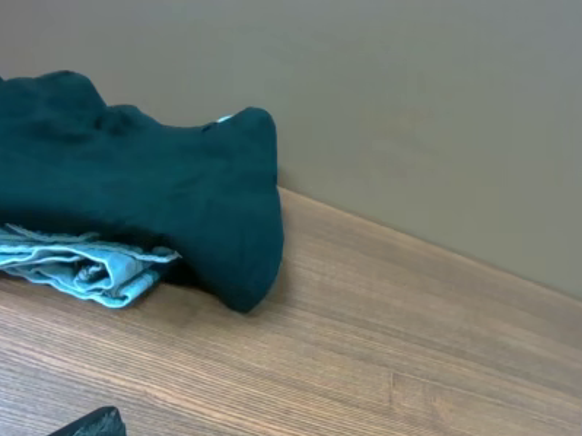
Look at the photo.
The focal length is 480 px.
Question: To get rid of the part of the blue fabric @ <104, 271> with a single half-width crop, which side should I cut away, right or left?
Answer: Left

Question: Would the dark garment @ <53, 162> appear on the right or left if this photo were shown unmirrored?
Answer: Left

Question: If the image were mistakenly rotated 180 degrees, which side of centre would the dark garment @ <53, 162> land on, left or right?
Answer: Right

